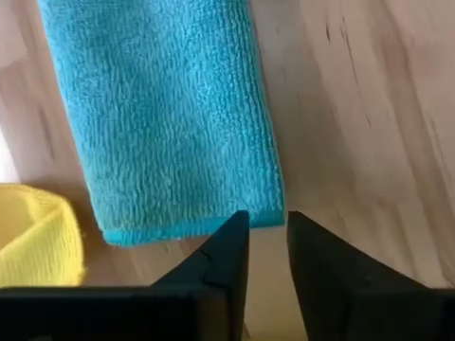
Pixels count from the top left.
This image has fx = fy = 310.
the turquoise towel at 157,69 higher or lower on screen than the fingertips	higher
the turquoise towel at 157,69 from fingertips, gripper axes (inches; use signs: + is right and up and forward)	-2, 2, 1
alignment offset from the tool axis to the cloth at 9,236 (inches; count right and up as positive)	-5, -1
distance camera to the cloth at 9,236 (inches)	5
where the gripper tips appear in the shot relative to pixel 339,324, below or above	above
